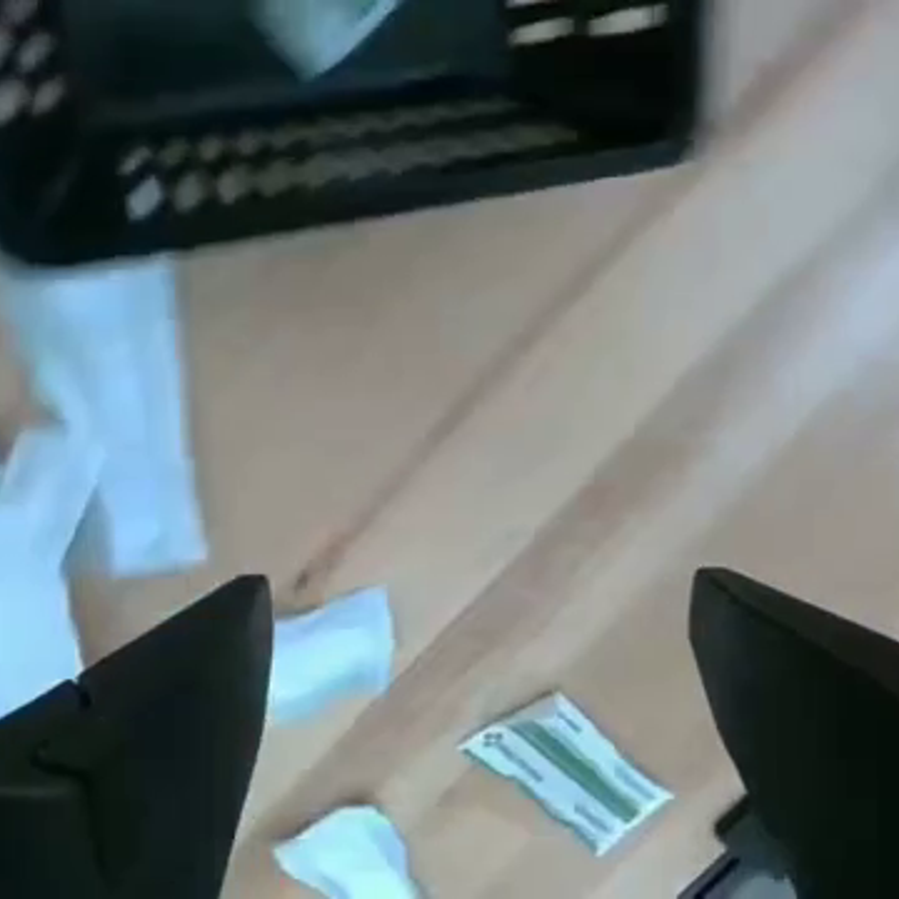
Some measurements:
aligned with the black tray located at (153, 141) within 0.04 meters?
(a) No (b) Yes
a
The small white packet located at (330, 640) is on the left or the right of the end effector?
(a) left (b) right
a
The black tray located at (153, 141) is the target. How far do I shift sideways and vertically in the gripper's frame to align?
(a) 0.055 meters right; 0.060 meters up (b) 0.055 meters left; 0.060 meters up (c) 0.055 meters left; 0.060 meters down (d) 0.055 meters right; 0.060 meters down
b
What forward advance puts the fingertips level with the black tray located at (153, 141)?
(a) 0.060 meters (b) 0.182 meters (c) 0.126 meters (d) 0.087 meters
a
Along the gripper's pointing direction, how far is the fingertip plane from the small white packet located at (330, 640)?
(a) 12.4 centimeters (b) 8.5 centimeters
b
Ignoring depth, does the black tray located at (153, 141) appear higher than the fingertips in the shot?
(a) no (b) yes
b
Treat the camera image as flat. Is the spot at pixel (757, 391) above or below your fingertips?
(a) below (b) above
b
